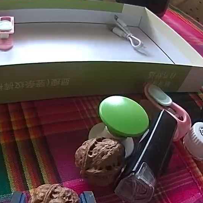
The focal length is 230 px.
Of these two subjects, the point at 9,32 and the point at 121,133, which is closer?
the point at 121,133

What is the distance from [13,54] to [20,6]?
7.9 cm

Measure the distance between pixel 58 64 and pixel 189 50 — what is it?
0.564ft

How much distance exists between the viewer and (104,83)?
189 millimetres

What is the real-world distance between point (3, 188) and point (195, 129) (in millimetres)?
147

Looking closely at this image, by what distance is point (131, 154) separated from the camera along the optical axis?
138mm

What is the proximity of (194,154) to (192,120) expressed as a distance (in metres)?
0.048

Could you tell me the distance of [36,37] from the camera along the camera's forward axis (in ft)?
0.817

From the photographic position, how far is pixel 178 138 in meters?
0.176

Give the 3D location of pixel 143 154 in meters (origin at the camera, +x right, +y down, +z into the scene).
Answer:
(0.025, 0.030, 0.132)

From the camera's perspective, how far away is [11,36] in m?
0.240

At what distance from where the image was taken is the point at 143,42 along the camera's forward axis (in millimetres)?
307

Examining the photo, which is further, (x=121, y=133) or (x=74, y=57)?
(x=74, y=57)

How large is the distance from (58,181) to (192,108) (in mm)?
159

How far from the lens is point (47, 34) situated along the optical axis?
260 millimetres

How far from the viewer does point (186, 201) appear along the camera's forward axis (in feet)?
0.481

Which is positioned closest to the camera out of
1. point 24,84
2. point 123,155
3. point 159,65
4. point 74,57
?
point 123,155

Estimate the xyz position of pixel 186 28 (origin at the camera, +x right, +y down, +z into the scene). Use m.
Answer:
(0.178, -0.153, 0.443)

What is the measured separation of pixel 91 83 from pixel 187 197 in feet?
0.369

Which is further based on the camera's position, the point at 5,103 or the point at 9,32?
the point at 9,32

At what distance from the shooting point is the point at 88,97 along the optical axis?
0.195 m

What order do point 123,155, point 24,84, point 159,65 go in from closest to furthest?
point 123,155
point 24,84
point 159,65

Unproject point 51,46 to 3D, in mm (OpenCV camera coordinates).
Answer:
(-52, -60, 242)
